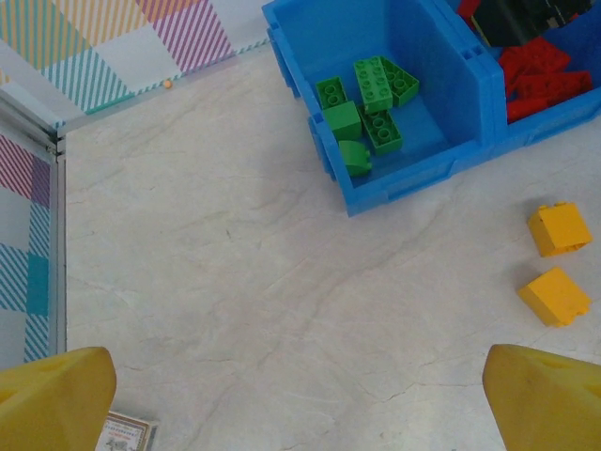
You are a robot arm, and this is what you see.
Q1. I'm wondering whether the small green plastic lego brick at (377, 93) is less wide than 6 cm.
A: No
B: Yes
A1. B

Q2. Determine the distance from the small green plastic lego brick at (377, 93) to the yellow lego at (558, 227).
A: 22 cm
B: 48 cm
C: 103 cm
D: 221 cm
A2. A

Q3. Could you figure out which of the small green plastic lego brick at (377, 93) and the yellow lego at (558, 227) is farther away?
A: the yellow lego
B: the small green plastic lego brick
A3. B

